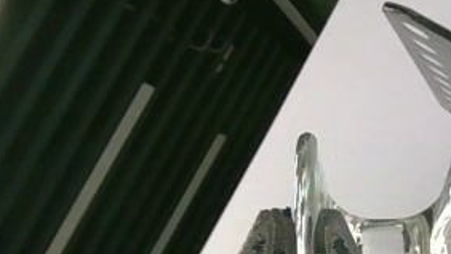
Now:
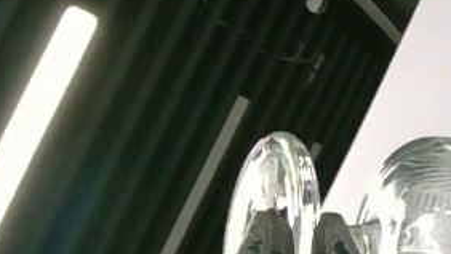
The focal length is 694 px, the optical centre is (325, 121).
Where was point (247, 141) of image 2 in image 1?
[149, 130]
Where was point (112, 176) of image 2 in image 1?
[3, 160]
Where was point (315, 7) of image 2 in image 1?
out of view
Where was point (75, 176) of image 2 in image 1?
out of view
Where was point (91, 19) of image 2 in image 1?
out of view
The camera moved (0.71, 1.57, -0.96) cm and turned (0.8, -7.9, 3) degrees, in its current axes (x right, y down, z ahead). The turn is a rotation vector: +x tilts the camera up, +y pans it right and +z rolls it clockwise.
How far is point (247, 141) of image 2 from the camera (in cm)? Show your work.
Match in image 1: (149, 130)
Lens distortion: small
Corrected for the turn = (149, 130) rotated by (-0.8, 7.9, -3) degrees = (249, 146)
Parallax in y = 146 - 141 = 5 px, too small to triangulate
Depth by eye ≈ 275.8 cm
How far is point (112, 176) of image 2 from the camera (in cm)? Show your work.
Match in image 1: (3, 160)
Lens distortion: small
Corrected for the turn = (3, 160) rotated by (-0.8, 7.9, -3) degrees = (115, 181)
Parallax in y = 181 - 176 = 5 px, too small to triangulate
Depth by eye ≈ 223.2 cm
